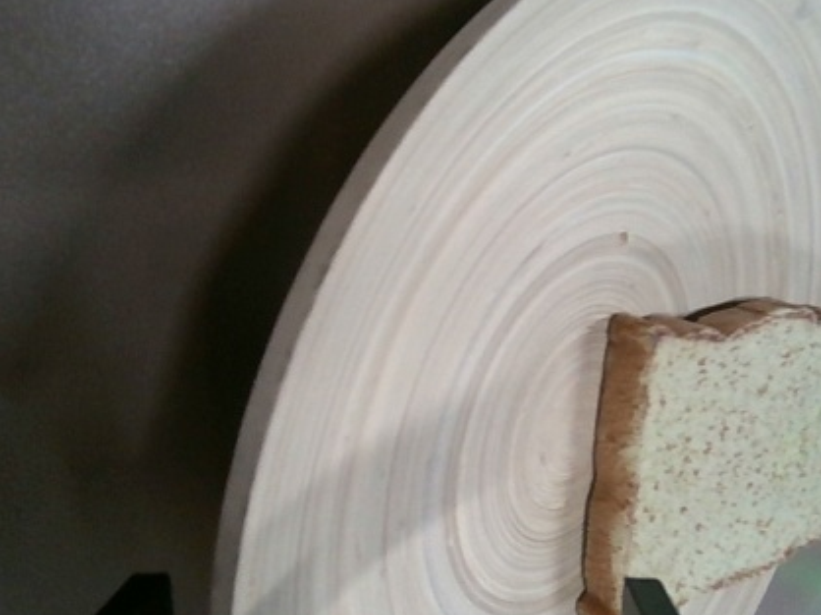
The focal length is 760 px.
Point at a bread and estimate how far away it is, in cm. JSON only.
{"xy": [735, 433], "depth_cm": 28.3}
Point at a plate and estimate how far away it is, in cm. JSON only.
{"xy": [596, 211], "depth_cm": 22.6}
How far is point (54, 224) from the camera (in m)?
0.136
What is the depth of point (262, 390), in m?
0.137
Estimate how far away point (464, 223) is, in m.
0.176
